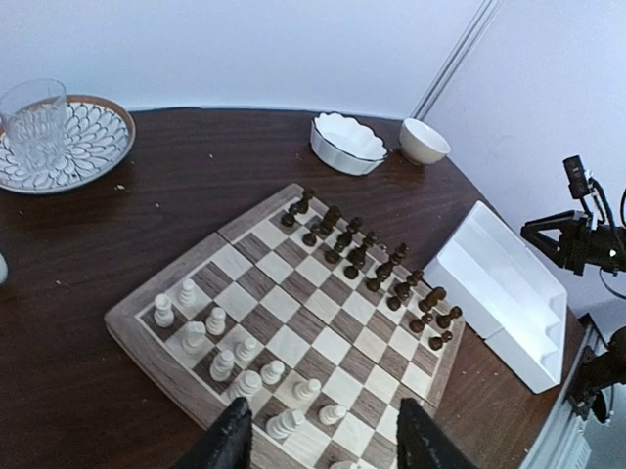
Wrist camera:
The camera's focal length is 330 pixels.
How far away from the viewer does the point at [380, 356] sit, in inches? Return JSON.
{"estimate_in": 12.1}
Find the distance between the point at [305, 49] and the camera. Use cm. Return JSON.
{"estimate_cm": 54.9}
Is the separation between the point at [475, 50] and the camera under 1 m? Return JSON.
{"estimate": true}
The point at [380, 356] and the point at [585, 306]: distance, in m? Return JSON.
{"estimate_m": 0.657}
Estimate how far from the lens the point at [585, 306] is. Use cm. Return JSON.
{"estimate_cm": 61.3}
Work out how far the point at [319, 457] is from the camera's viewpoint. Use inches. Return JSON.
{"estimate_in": 8.8}
